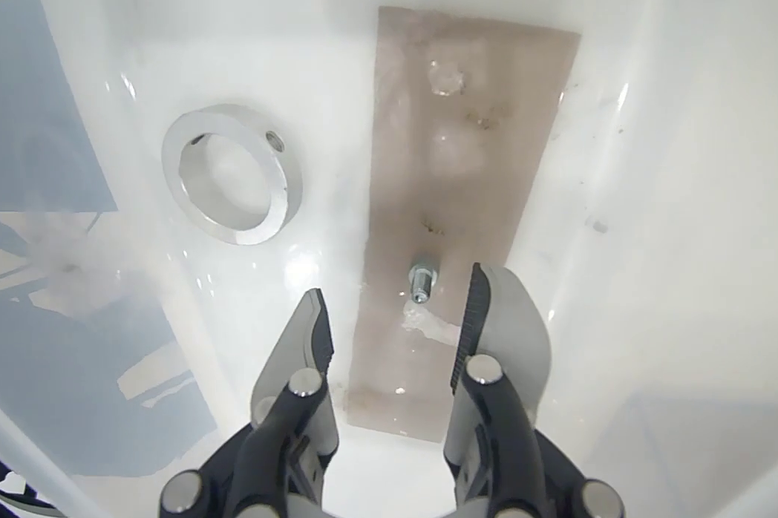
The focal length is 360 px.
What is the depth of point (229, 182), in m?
0.141
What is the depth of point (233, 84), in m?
0.118
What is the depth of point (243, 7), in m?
0.104
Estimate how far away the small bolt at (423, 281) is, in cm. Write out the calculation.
Real size ≈ 1.8 cm
Endpoints: (423, 263), (423, 303)
Apparent size = 303 − 263 = 40 px
Depth = focal length × real size ÷ apparent size = 360 × 1.8 ÷ 40 = 16.2 cm
